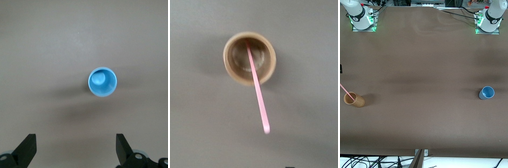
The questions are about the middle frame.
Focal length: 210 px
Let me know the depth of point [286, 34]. 0.438 meters
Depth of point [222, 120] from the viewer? 0.470 meters
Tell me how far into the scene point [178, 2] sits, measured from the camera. 0.422 meters
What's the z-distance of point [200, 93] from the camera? 0.458 meters
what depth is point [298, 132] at 0.479 meters
